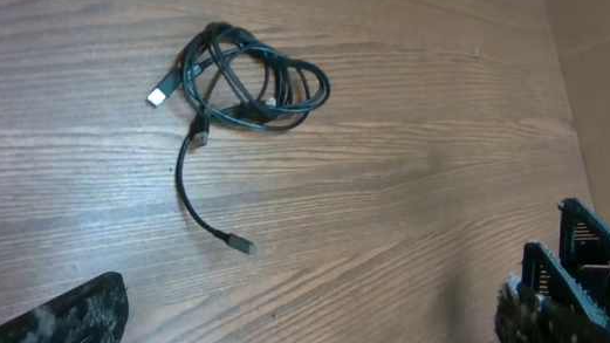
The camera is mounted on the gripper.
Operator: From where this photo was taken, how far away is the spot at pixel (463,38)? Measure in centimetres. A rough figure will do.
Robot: 67 centimetres
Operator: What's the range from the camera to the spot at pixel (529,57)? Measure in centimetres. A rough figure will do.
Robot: 80 centimetres
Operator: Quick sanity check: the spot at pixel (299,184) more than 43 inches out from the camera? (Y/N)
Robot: N
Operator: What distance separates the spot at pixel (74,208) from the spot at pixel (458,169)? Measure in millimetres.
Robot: 518 millimetres
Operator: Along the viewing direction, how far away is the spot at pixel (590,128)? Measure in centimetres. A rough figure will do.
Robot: 85 centimetres
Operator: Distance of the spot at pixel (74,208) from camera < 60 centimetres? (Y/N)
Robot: Y
